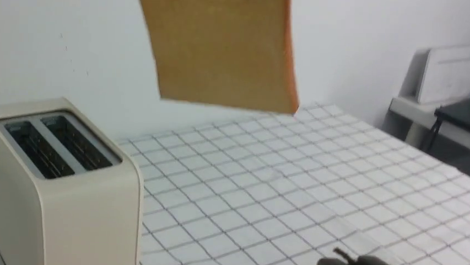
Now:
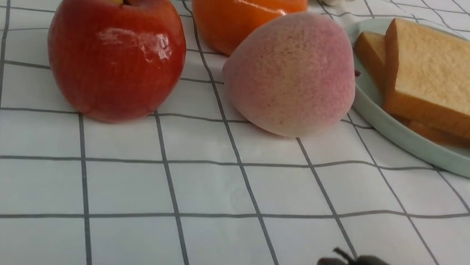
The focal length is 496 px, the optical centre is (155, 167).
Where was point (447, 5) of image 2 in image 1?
[208, 230]
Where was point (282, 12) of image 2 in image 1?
out of view
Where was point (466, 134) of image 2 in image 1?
out of view
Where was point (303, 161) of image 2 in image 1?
out of view
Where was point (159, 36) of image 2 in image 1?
out of view
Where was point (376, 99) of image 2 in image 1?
out of view
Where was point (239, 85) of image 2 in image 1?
out of view
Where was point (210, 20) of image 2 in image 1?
out of view
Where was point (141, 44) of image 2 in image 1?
out of view
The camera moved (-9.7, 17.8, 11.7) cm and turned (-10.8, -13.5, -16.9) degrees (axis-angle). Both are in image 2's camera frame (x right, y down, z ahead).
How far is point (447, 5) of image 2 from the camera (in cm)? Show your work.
Same point in image 1: (208, 230)
Lens distortion: small
Without the rotation = (208, 230) rotated by (10.8, 13.5, 16.9) degrees = (321, 169)
Disparity in y = 169 - 5 = 164 px
Pixels from centre = 169 - 167 = 2 px
Depth = (focal length * move down - pixels from centre * move ahead) / disparity = (496 * 17.8 - 2 * 11.7) / 164 = (8828.8 - 23.4) / 164 = 8805.4 / 164 = 53.7 cm
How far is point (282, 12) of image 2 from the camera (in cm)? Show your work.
Same point in image 1: out of view, so can't triangulate
Depth: about 34.4 cm
